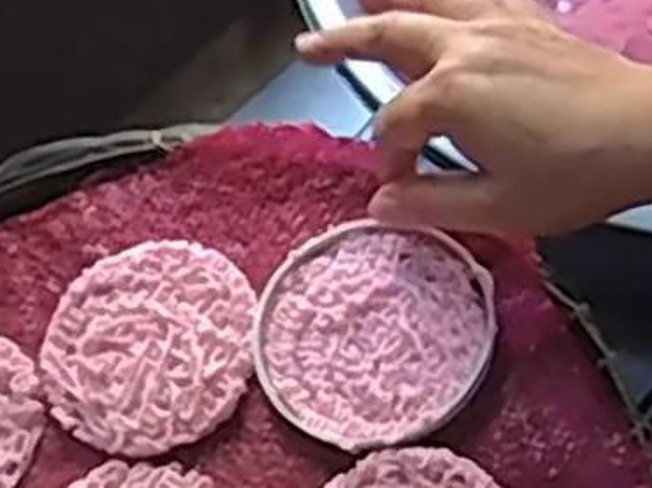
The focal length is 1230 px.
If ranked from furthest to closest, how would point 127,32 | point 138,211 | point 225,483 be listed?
point 127,32, point 138,211, point 225,483

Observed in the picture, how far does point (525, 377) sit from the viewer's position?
1.441 ft

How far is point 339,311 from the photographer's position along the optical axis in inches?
18.03

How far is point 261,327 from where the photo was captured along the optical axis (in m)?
0.462

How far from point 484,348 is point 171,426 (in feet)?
0.381

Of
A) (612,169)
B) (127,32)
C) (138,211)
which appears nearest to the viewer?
(612,169)

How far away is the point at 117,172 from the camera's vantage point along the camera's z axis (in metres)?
0.502

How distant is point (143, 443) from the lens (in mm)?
451

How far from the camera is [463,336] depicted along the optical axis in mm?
444

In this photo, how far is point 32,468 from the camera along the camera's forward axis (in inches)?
18.02

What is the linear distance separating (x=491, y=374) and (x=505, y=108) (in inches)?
4.07

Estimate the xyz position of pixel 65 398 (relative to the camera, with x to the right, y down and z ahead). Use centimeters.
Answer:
(-9.5, 5.7, 46.2)

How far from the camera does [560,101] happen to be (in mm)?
391

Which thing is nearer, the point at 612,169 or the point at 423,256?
the point at 612,169

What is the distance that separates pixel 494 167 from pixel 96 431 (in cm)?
17.5

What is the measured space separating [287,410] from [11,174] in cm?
15.6

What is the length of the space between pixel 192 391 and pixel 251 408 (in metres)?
0.022

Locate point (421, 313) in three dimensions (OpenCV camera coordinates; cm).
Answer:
(3.5, 2.6, 45.0)

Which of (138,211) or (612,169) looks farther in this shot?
(138,211)

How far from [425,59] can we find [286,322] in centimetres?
11.0

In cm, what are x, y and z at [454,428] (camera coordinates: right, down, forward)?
(4.6, 6.6, 43.8)

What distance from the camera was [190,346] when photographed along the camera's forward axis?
0.462 meters

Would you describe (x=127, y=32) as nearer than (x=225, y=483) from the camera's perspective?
No
